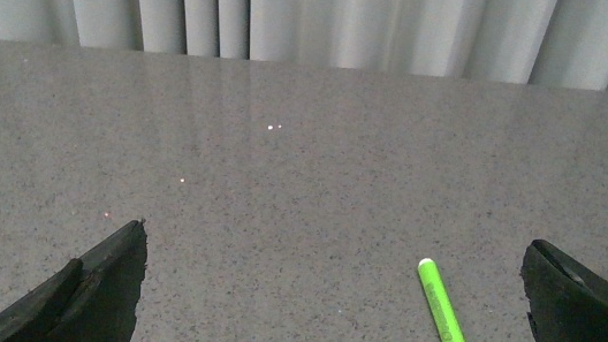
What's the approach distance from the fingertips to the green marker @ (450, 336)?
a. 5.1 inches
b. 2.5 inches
a.
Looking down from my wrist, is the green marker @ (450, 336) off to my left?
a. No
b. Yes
a.
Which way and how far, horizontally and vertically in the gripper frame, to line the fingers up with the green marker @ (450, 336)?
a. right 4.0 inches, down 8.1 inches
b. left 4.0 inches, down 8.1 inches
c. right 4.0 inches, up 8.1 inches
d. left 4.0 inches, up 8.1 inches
a.
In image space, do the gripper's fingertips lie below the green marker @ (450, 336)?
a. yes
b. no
b.
